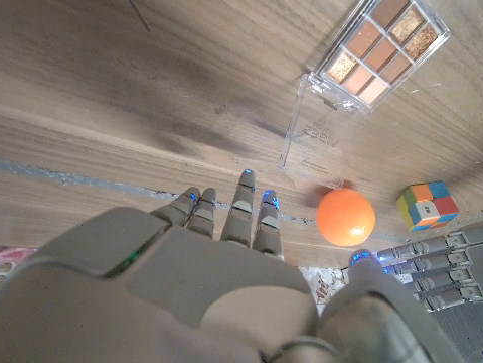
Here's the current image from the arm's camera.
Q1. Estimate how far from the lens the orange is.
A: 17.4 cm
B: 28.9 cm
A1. B

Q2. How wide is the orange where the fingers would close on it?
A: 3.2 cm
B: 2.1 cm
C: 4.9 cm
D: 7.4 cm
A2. D

